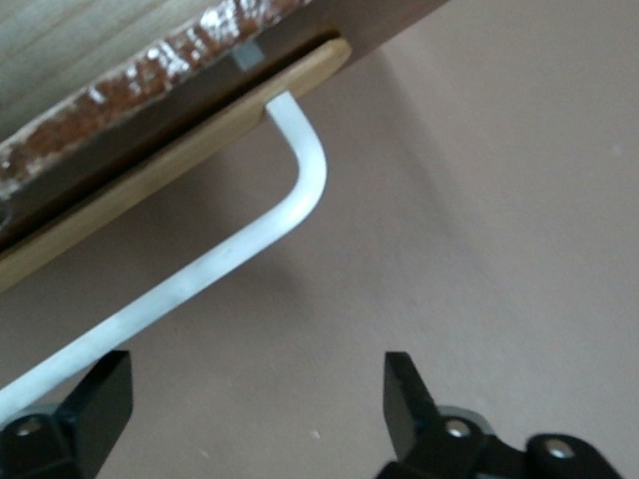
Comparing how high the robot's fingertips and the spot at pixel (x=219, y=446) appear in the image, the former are higher.
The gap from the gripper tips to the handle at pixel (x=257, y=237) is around 7 centimeters.
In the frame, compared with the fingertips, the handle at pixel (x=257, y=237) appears higher.
